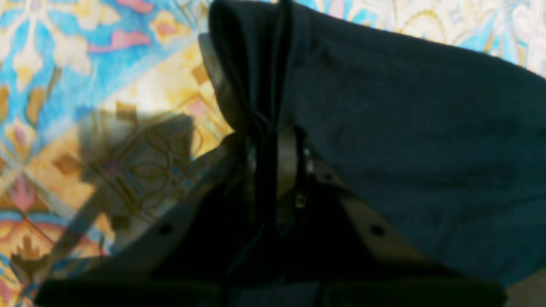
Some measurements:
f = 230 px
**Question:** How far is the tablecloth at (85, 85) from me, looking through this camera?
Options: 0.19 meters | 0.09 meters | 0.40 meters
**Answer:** 0.09 meters

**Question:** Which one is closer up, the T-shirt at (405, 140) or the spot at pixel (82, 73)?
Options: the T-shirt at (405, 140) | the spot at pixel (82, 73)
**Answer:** the spot at pixel (82, 73)

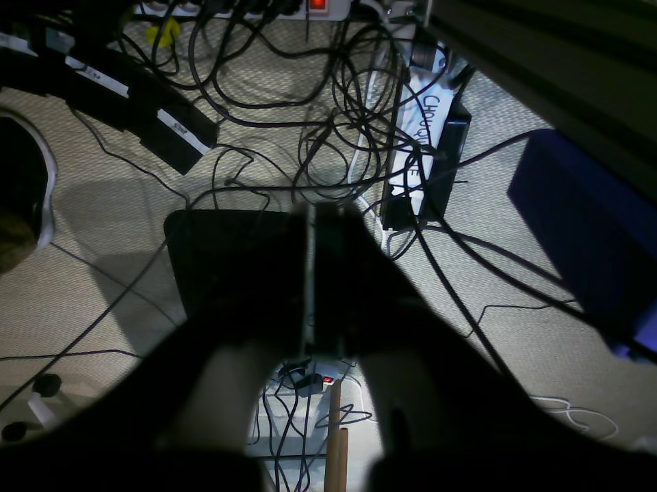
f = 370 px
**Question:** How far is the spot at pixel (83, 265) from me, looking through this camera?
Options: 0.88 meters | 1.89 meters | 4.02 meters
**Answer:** 0.88 meters

